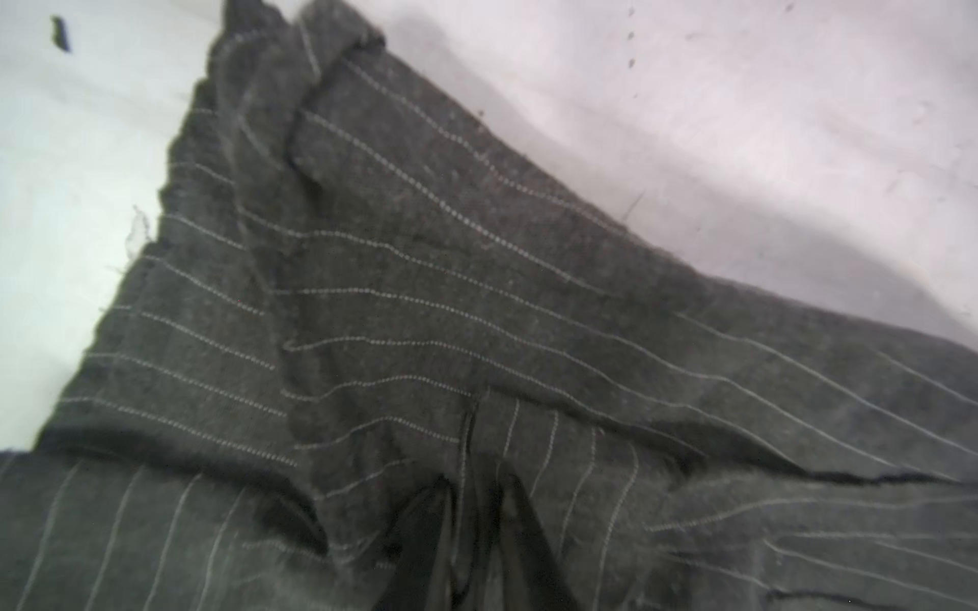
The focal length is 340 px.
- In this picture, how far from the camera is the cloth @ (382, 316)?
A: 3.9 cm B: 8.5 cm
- B: 8.5 cm
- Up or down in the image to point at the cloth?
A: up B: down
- A: up
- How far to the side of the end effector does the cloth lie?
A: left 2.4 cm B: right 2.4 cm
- A: left 2.4 cm
